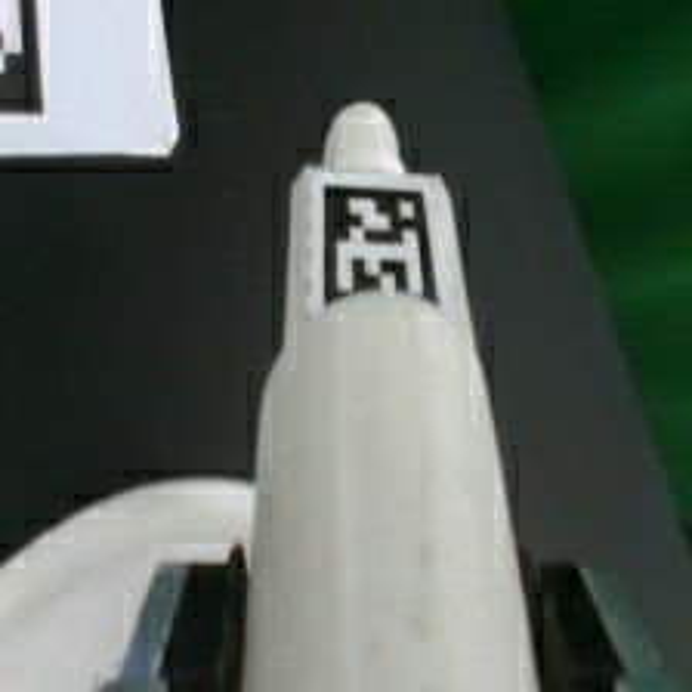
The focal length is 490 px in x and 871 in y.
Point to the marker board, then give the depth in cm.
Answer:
(88, 63), 20.2 cm

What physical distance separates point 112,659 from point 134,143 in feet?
0.38

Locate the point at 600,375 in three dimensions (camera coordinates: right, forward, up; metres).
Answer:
(0.143, 0.280, -0.011)

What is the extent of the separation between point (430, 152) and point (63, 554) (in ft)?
0.69

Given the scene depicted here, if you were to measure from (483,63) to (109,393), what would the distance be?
25.8 centimetres

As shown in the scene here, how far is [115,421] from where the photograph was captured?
16.7cm

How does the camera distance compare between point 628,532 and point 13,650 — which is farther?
point 628,532

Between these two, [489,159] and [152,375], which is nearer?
[152,375]

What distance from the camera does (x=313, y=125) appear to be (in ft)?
0.81

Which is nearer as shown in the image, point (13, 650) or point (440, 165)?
point (13, 650)

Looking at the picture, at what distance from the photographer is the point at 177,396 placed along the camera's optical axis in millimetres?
178

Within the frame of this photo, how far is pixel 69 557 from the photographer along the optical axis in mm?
141

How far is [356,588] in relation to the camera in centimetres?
6.4

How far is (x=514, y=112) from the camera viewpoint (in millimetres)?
322

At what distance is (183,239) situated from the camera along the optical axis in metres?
0.20

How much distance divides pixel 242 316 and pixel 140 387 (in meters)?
0.04

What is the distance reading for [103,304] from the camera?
0.580 feet

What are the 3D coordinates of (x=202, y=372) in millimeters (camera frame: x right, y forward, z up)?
(-56, 184, -7)

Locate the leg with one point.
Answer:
(378, 372)
